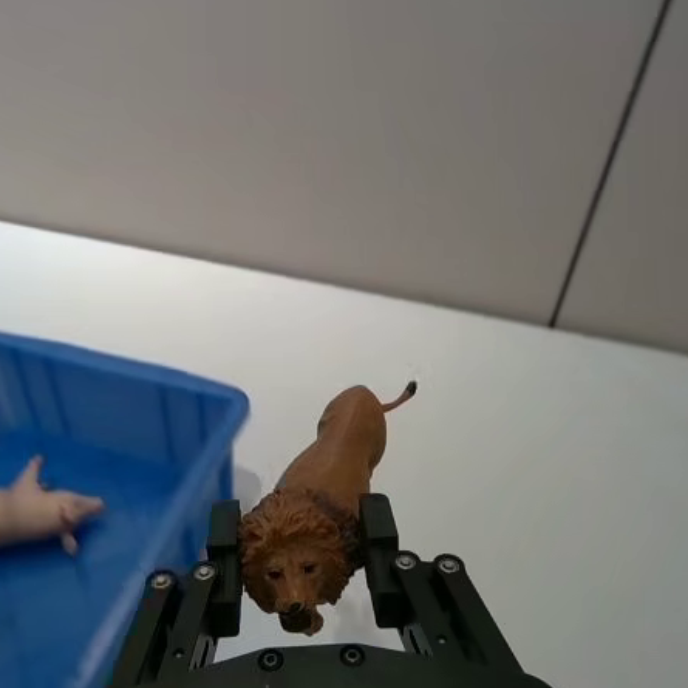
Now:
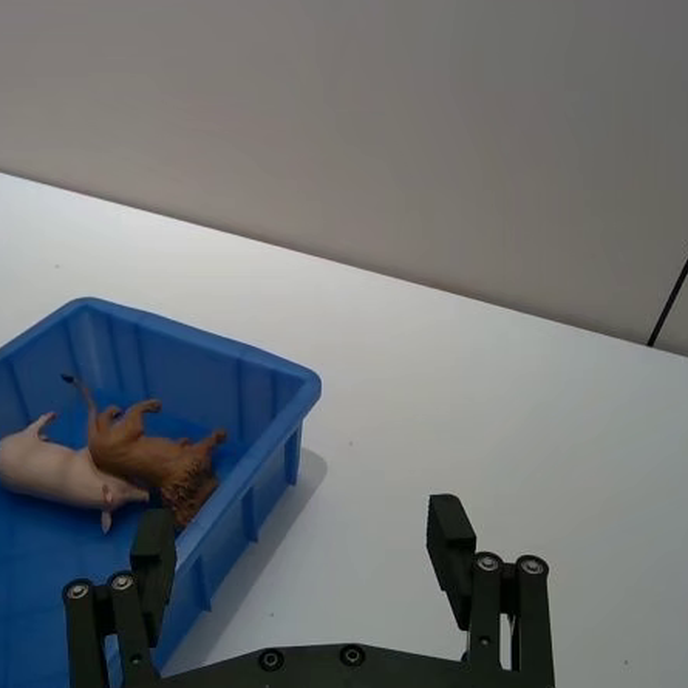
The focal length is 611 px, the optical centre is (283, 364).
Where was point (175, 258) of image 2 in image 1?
[77, 279]
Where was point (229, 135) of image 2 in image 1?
[122, 147]
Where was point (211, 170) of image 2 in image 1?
[106, 184]
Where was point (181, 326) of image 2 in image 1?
[96, 355]
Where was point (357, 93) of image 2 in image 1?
[251, 100]
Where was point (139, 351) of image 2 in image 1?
[52, 385]
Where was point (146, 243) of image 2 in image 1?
[43, 265]
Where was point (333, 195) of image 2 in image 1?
[235, 203]
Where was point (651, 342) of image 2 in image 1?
[553, 323]
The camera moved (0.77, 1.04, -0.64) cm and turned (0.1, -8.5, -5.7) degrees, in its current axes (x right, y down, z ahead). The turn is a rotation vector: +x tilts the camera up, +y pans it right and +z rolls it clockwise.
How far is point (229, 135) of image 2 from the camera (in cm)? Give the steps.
In image 1: (122, 147)
Lens distortion: small
With the camera's turn undone = (122, 147) rotated by (-0.1, 8.5, 5.7) degrees = (237, 143)
Disparity in x = 237 − 229 = 8 px, too small to triangulate
Estimated depth ≈ 57.4 cm
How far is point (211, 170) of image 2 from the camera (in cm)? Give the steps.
In image 1: (106, 184)
Lens distortion: small
With the camera's turn undone = (106, 184) rotated by (-0.1, 8.5, 5.7) degrees = (219, 179)
Disparity in y = 179 − 170 = 9 px, too small to triangulate
Estimated depth ≈ 60.7 cm
